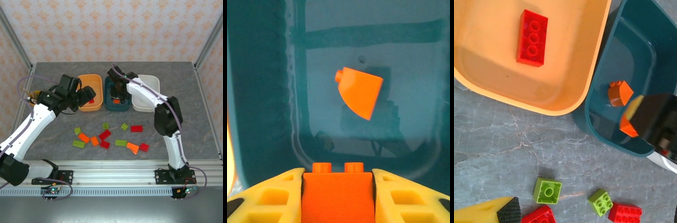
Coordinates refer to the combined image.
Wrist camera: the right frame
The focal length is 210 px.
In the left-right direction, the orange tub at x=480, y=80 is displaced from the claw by 5.8 in to the left.
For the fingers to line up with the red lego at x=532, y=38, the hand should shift 3.4 in to the left.
